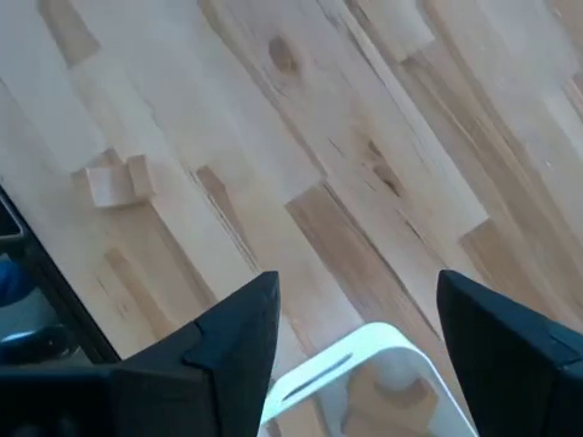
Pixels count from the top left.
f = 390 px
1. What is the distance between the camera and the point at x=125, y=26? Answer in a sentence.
The range from the camera to the point at x=125, y=26 is 330 millimetres.
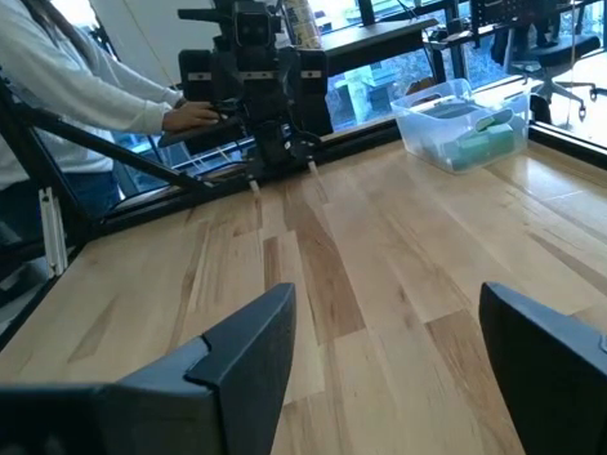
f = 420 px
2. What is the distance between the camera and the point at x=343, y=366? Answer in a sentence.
The range from the camera to the point at x=343, y=366 is 324 millimetres.
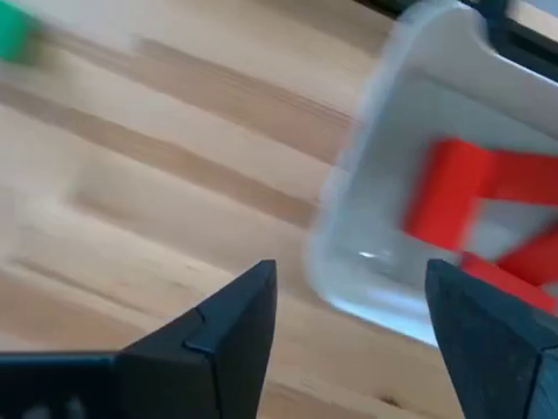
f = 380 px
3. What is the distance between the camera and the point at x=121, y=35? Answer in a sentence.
The range from the camera to the point at x=121, y=35 is 239 millimetres.
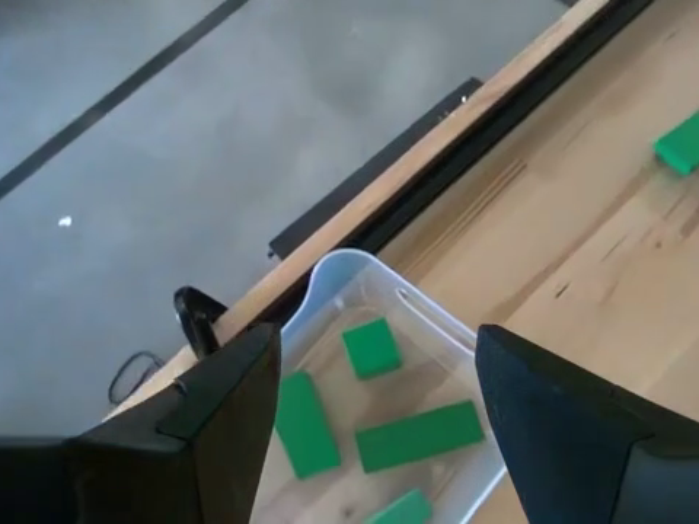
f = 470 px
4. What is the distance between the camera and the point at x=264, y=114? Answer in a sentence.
The range from the camera to the point at x=264, y=114 is 1505 millimetres.
